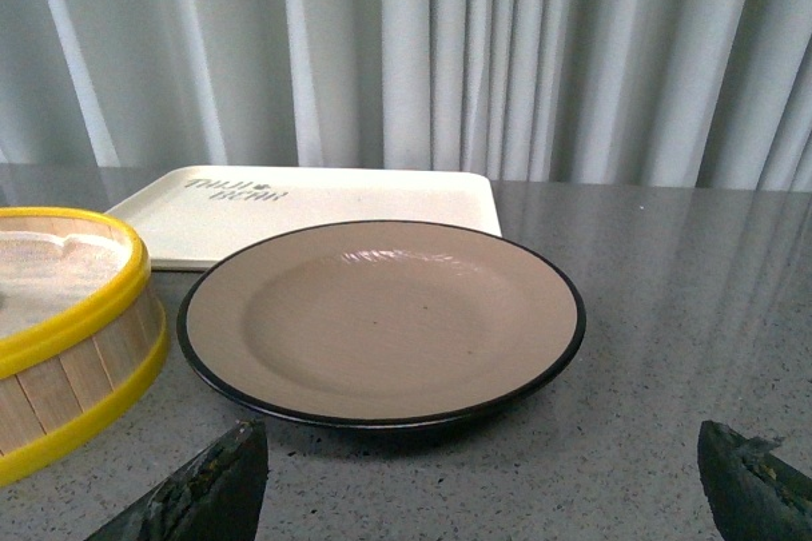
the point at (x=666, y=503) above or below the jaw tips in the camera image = Below
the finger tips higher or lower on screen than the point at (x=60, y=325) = Lower
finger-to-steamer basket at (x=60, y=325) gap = 224mm
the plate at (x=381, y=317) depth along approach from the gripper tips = 217mm
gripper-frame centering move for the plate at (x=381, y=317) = Left: 38mm, down: 100mm
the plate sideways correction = Left: 38mm
